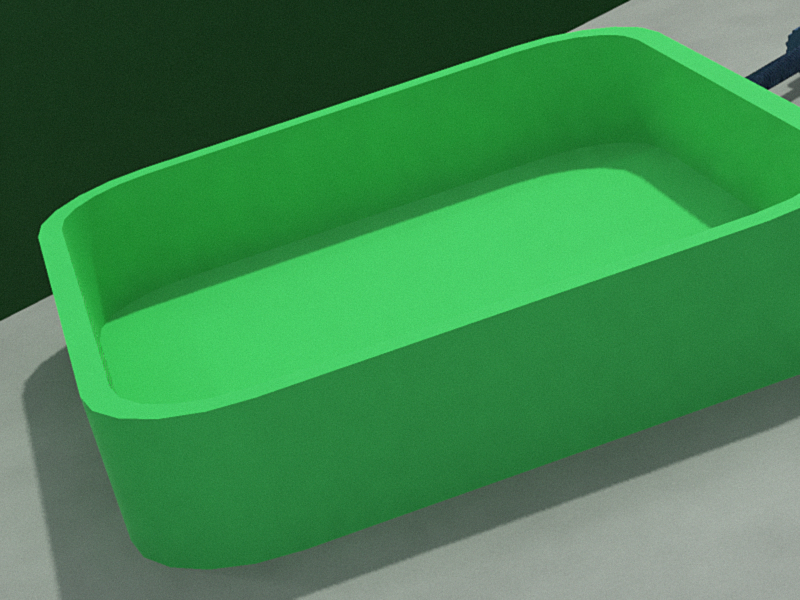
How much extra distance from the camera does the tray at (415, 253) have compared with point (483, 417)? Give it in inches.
6.6 in.
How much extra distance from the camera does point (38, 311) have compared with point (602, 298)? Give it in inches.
9.0 in.
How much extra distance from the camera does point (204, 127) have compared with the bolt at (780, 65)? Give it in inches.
13.2 in.
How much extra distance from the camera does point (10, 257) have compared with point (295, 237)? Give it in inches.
11.1 in.
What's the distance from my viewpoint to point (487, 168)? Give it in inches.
29.6 in.
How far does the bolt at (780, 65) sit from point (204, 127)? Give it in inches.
15.9 in.
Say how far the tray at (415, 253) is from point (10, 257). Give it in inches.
14.7 in.
